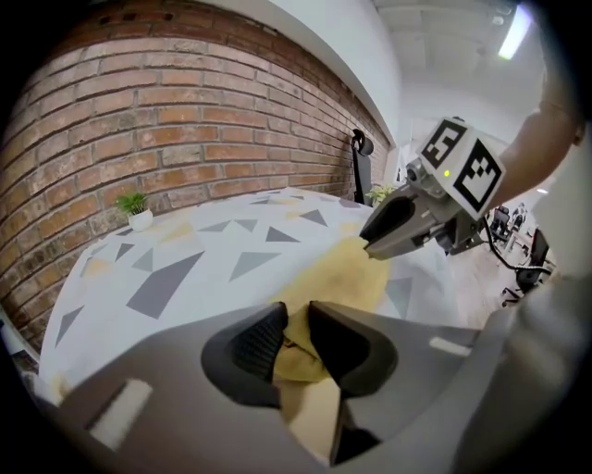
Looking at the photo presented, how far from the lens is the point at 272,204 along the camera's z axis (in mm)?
404

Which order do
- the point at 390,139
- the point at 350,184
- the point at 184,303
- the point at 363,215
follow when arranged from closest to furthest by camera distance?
the point at 184,303
the point at 363,215
the point at 350,184
the point at 390,139

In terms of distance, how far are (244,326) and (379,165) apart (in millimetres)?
2318

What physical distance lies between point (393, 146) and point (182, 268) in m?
2.957

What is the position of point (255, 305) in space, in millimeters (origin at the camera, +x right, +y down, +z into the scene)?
(-41, 68, 124)

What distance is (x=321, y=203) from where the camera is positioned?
436 millimetres

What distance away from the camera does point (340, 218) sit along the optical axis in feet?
1.100

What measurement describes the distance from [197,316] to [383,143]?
2.406 meters

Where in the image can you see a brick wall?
(185,119)

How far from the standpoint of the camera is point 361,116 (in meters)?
0.891

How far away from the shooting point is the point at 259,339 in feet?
0.219

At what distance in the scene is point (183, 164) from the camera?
29.7 centimetres

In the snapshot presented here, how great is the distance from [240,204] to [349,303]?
1.268ft

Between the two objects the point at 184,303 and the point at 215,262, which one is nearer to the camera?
the point at 184,303

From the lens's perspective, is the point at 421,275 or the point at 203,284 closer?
the point at 203,284

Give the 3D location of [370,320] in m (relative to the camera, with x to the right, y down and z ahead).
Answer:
(0.039, 0.046, 0.062)

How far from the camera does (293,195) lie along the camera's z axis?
1.653 feet

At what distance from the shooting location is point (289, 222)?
0.962 feet
